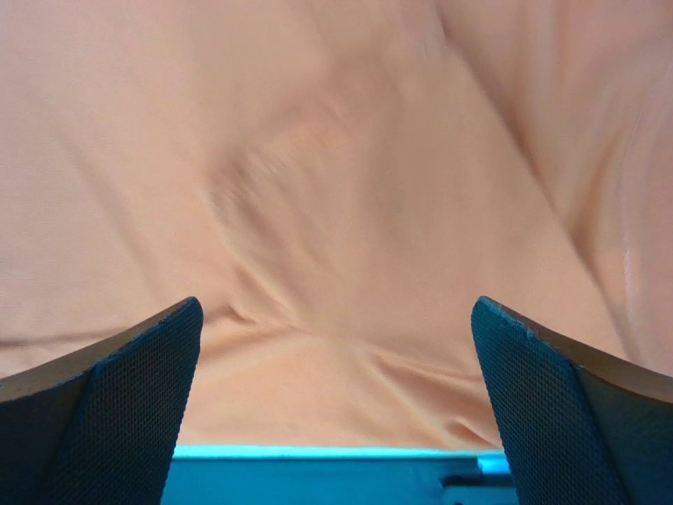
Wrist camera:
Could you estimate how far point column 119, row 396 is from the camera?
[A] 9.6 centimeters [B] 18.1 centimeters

[A]

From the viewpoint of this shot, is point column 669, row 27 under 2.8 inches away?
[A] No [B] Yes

[A]

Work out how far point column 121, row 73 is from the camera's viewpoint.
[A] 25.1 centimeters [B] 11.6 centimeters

[A]

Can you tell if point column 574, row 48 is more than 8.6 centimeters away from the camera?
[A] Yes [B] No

[A]

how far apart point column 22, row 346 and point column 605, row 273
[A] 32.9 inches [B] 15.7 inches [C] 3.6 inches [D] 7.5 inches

[B]

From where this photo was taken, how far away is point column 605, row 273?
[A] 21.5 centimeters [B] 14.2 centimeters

[A]

